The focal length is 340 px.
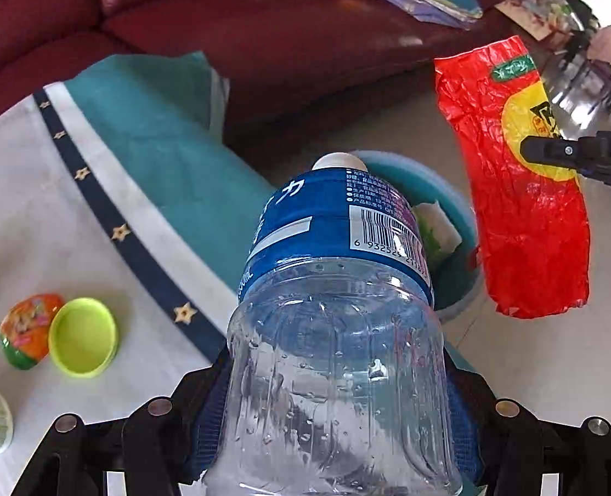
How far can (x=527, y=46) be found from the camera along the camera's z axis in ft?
4.077

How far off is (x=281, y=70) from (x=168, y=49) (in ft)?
0.728

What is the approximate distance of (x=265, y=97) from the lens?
0.548m

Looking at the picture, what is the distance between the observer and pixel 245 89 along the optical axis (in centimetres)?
51.5

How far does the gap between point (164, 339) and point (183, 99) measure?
383 millimetres

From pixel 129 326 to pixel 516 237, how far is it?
0.867 ft

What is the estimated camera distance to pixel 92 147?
0.930 feet

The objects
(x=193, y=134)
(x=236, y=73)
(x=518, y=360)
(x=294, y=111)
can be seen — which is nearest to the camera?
(x=193, y=134)

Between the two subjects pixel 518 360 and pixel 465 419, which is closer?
pixel 465 419

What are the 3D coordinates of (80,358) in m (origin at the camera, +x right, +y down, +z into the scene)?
(-0.156, 0.073, 0.186)

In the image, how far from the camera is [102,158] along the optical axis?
0.278 metres

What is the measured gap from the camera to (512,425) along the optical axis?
61mm

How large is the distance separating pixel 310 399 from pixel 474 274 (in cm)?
33.8

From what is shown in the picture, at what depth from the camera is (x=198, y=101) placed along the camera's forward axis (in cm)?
46.4

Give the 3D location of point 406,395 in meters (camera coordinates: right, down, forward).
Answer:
(0.026, 0.039, 0.081)

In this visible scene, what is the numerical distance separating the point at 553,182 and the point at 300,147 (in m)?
0.689

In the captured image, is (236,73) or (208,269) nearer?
(208,269)

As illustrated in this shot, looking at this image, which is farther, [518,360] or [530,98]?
[518,360]

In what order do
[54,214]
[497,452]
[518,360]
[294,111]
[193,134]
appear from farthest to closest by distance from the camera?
1. [518,360]
2. [294,111]
3. [193,134]
4. [54,214]
5. [497,452]

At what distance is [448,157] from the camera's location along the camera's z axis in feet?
3.737

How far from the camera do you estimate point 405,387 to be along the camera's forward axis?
0.082 metres

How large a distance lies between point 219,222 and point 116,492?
21.4 cm

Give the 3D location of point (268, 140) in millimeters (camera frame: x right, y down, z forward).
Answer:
(-79, -224, 677)
